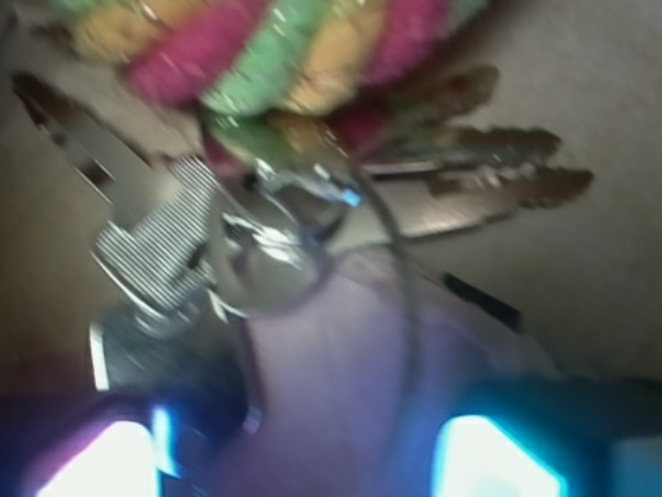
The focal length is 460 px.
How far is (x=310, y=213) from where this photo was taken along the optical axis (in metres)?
0.07

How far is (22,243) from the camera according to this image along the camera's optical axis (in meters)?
0.08

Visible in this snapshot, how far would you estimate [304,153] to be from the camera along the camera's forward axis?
74 mm

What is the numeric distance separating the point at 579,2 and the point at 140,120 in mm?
81

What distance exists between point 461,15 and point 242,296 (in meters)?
0.05

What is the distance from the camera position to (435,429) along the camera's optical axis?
7.3 centimetres

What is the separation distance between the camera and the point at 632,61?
8.1 cm

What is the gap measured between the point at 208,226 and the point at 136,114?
0.03 meters

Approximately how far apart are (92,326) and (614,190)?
3.70 inches

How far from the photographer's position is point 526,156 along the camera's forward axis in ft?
0.26

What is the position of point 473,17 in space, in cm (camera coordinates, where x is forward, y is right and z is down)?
(8.2, 2.5, -4.1)

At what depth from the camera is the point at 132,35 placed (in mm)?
62

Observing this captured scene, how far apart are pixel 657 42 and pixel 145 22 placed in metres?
0.09

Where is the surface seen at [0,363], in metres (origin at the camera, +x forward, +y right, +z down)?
(0.079, -0.063, 0.022)

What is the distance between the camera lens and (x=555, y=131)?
8.0 cm

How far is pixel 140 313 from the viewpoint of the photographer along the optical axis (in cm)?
7.2

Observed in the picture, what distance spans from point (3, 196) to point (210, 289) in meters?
0.05

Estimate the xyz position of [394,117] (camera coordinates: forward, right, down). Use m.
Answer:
(0.078, 0.011, -0.022)
